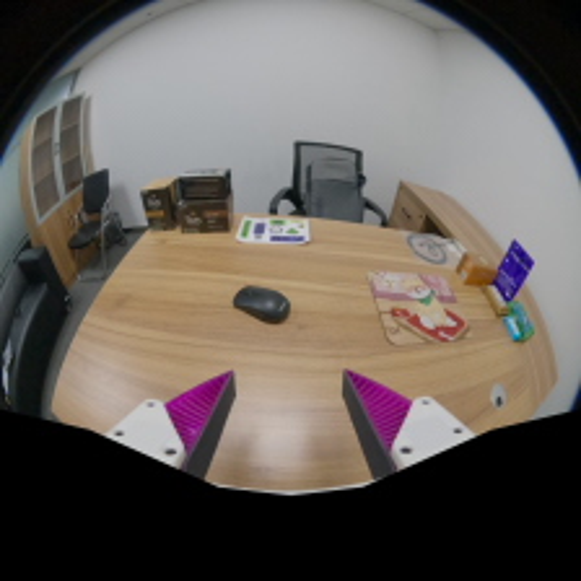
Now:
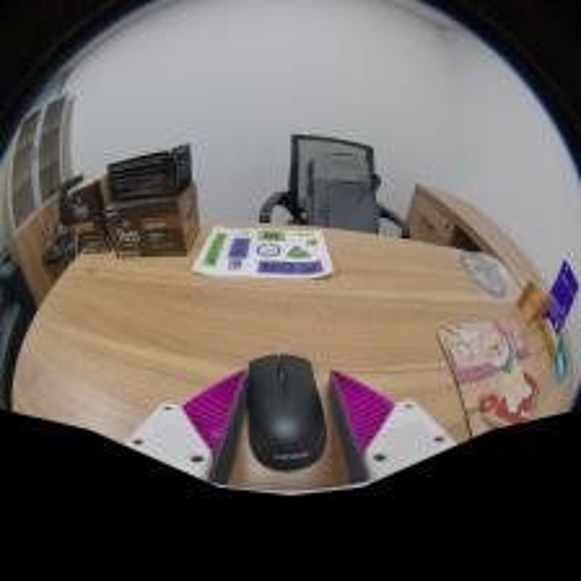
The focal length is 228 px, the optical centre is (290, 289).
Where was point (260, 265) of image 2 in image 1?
[271, 237]
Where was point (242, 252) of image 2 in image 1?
[261, 231]
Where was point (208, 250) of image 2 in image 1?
[242, 229]
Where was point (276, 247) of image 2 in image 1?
[280, 228]
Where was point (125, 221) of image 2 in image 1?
[192, 212]
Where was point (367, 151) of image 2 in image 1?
[356, 154]
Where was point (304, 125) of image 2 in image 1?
[306, 130]
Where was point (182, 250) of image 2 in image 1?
[226, 229]
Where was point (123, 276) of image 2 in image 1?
[190, 242]
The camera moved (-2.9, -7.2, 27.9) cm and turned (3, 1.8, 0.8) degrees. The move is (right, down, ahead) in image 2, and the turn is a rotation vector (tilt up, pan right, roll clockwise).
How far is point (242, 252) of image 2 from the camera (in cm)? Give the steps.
In image 1: (261, 231)
Lens distortion: small
Corrected for the turn = (261, 231) rotated by (-3, -1.8, -0.8) degrees = (253, 244)
Parallax in x = 253 - 242 = 11 px
Pixels from centre = 253 - 290 = -37 px
Depth = (focal length × move right - pixels from centre × move ahead) / parallax = (228 × (-2.9) - (-37) × 27.9) / 11 = (-661.2 - (-1032.3)) / 11 = 371.1 / 11 = 33.7 cm
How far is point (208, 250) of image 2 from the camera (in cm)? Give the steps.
In image 1: (242, 229)
Lens distortion: small
Corrected for the turn = (242, 229) rotated by (-3, -1.8, -0.8) degrees = (234, 242)
Parallax in x = 234 - 208 = 26 px
Pixels from centre = 234 - 290 = -56 px
Depth = (focal length × move right - pixels from centre × move ahead) / parallax = (228 × (-2.9) - (-56) × 27.9) / 26 = (-661.2 - (-1562.4)) / 26 = 901.2 / 26 = 34.7 cm
